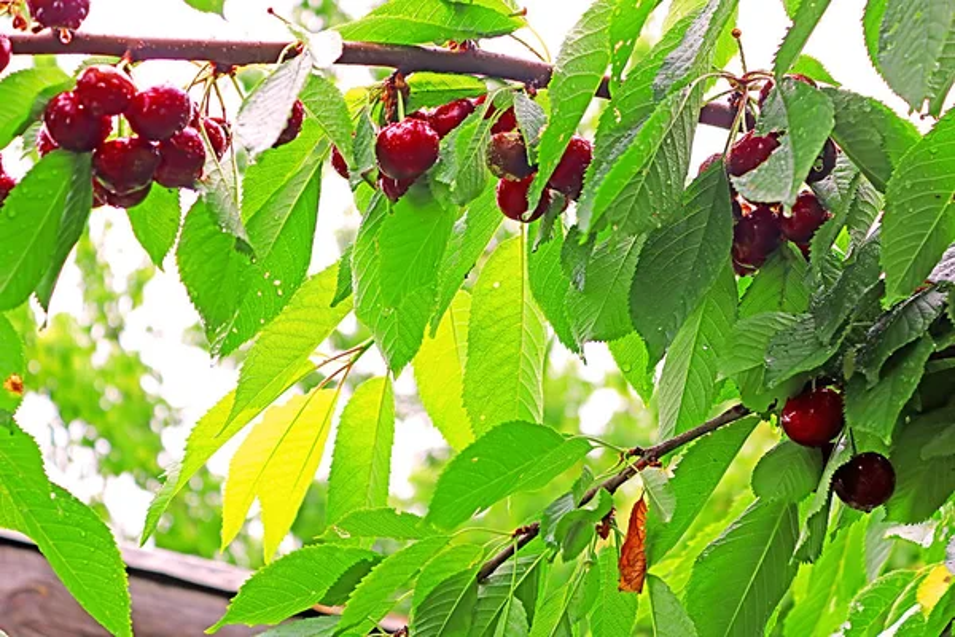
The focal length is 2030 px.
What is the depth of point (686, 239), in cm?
69.2
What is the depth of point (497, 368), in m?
0.82
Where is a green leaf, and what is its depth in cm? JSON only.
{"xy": [277, 233], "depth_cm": 73.8}
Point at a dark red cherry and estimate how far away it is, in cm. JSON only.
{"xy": [75, 125], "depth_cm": 63.6}
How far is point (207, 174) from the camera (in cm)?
65.6
